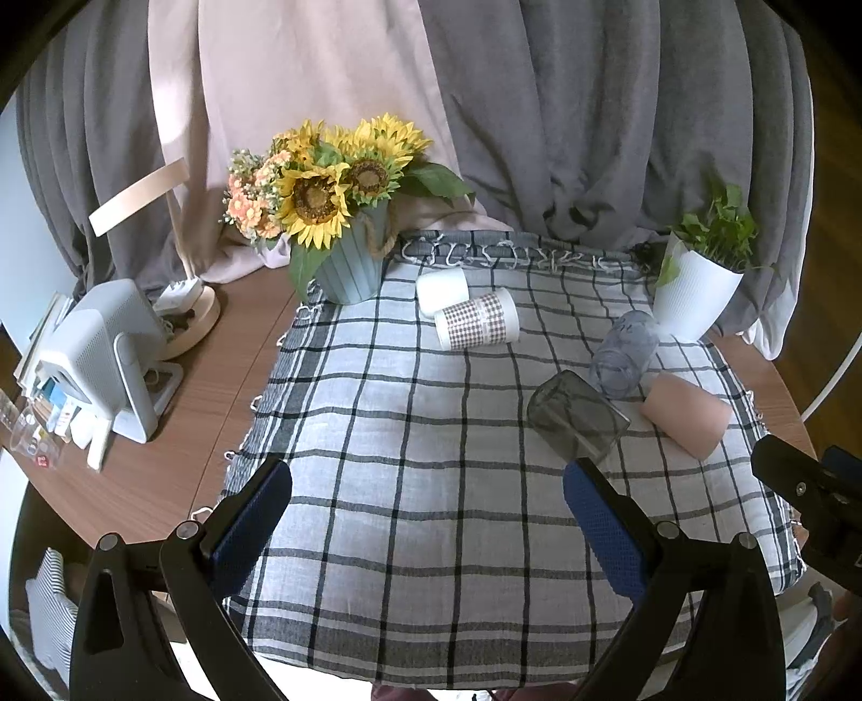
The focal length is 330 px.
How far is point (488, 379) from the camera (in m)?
0.391
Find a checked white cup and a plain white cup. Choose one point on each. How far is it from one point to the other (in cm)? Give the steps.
Checked white cup: at (477, 327), depth ≈ 38.6 cm
Plain white cup: at (443, 291), depth ≈ 42.4 cm
Offset across the image ≈ 6.3 cm
Depth offset = 42.4 − 38.6 = 3.8 cm
Straight-line distance = √(offset across the image² + depth offset²) = √(6.3² + 3.8²) = 7.4 cm
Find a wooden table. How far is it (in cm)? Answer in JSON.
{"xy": [178, 448], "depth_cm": 33.0}
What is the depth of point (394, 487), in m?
0.302
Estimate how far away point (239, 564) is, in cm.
6.5
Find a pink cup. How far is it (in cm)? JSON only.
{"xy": [687, 414], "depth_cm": 27.9}
